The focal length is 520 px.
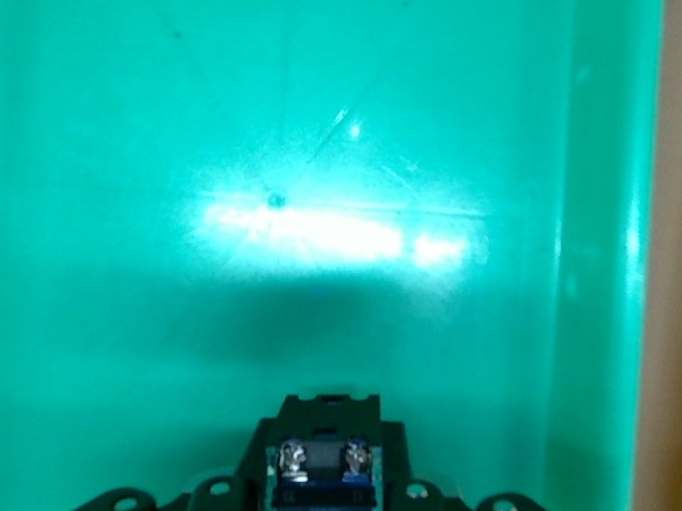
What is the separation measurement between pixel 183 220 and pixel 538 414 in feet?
0.485

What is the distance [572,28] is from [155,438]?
0.215 m

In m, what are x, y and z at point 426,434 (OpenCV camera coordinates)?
(0.031, 0.066, 0.185)

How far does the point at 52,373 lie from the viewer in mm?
184

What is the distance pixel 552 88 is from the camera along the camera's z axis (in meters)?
0.190

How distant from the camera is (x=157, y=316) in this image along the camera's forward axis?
0.185 meters

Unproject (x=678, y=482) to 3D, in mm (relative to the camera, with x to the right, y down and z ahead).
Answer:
(128, 86, 184)

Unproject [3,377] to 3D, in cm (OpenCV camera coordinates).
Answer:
(-11.8, 4.3, 18.4)

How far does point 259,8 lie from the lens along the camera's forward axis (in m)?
0.189

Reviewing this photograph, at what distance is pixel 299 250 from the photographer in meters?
0.187

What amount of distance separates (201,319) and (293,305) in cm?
3.3

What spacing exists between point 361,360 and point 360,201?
0.190 ft

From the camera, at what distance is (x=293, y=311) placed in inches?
7.33

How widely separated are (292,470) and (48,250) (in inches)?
4.86

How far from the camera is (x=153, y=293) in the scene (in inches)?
7.30

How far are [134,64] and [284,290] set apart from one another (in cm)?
9.7

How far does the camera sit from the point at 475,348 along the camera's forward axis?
7.35 inches

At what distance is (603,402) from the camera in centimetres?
16.9
